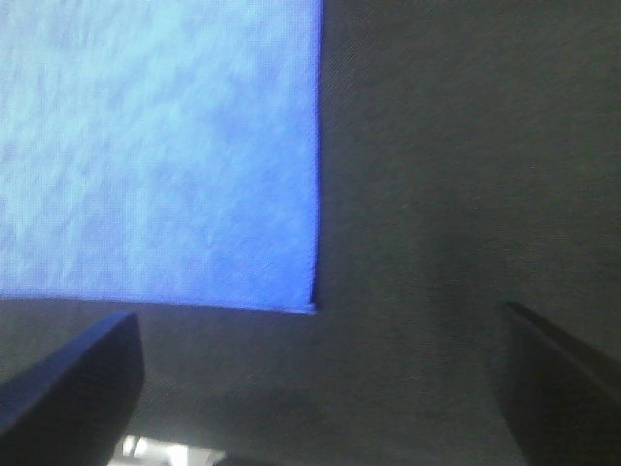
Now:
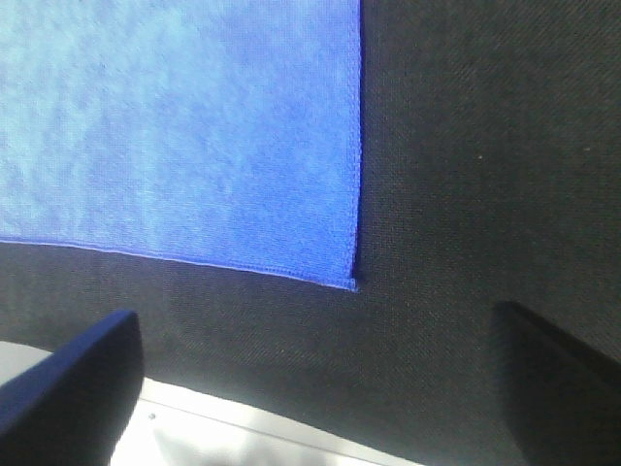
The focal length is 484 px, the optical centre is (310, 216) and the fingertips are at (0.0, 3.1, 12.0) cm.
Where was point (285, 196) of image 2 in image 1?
[257, 242]
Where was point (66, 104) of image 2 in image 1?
[70, 171]
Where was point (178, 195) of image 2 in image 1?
[164, 244]
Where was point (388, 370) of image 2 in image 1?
[339, 384]
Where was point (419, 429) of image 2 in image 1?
[366, 437]
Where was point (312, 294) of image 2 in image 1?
[277, 322]
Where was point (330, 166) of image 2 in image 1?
[294, 216]
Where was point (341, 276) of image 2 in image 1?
[302, 302]
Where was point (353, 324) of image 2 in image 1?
[311, 345]
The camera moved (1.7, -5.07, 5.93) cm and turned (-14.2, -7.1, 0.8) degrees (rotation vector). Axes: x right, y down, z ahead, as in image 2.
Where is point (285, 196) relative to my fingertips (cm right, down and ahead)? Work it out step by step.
Same point in image 1: (257, 242)
Lens distortion: small
Corrected for the turn = (257, 242) rotated by (14.2, 7.1, -0.8) degrees = (317, 121)
Parallax in y = 121 − 196 = -75 px
Pixels from centre = 121 − 216 = -95 px
Depth = (focal length × move down − pixels from centre × move ahead) / parallax = (484 × (-5.07) − (-95) × 5.93) / (-75) = (-2453.88 − (-563.35)) / (-75) = -1890.53 / (-75) = 25.2 cm
Right of the camera = (x − centre x) × depth / focal length = (285 − 310) × 25.2 / 484 = -1.3 cm
Down from the camera = (y − centre y) × depth / focal length = (196 − 216) × 25.2 / 484 = -1.0 cm
Offset = (right, down, depth) − fingertips = (-1.3, -1.0, 25.2) − (0.0, 3.1, 12.0) = (-1.3, -4.1, 13.2) cm
Between the fingers? no
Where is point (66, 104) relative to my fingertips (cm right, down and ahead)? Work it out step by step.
Same point in image 1: (70, 171)
Lens distortion: small
Corrected for the turn = (70, 171) rotated by (14.2, 7.1, -0.8) degrees = (129, 53)
Parallax in x = 129 − 66 = 63 px
Pixels from centre = 129 − 310 = -181 px
Depth = (focal length × move right − pixels from centre × move ahead) / parallax = (484 × 1.7 − (-181) × 5.93) / 63 = (822.8 − (-1073.33)) / 63 = 1896.13 / 63 = 30.1 cm
Right of the camera ≈ -14.9 cm
Down from the camera ≈ -6.8 cm
Offset = (right, down, depth) − fingertips = (-14.9, -6.8, 30.1) − (0.0, 3.1, 12.0) = (-14.9, -9.9, 18.1) cm
Between the fingers? no
